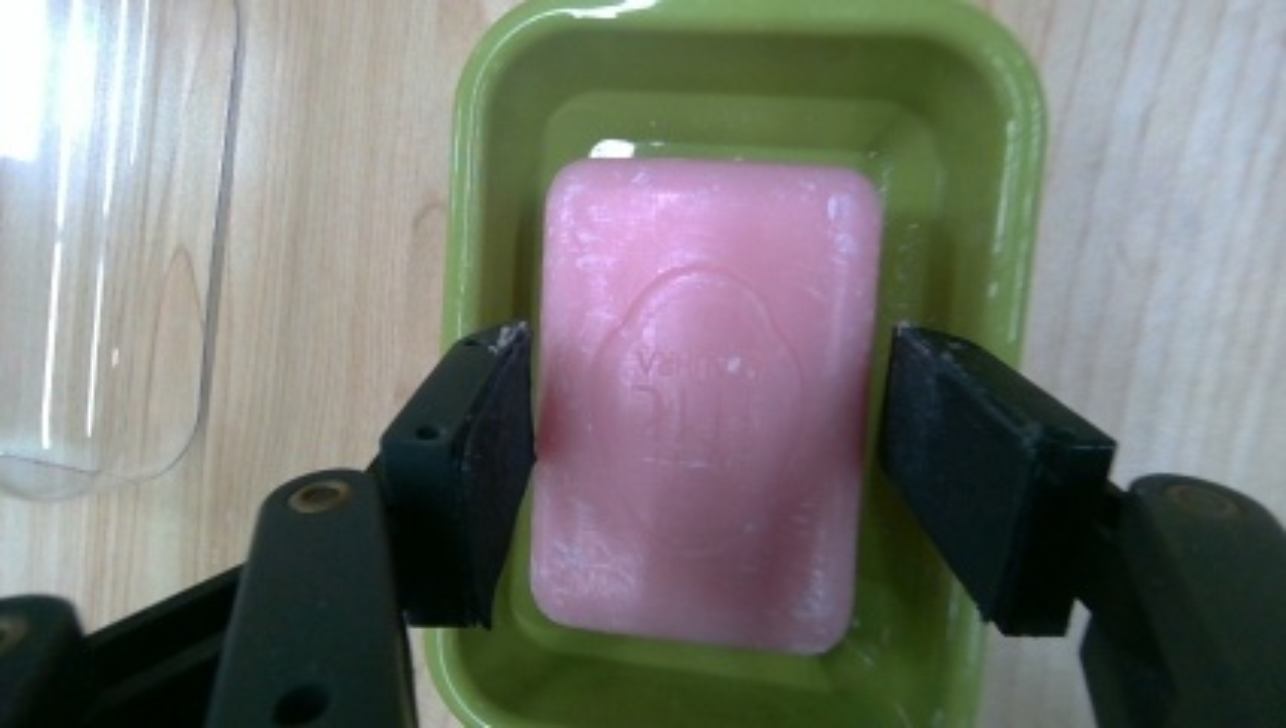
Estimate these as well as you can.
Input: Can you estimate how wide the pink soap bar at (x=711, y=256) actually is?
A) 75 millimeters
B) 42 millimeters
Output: B
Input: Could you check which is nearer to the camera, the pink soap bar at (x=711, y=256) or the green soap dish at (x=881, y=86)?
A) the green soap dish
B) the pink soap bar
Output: B
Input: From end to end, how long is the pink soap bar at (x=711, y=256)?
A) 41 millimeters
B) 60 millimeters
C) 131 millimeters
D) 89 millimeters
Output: B
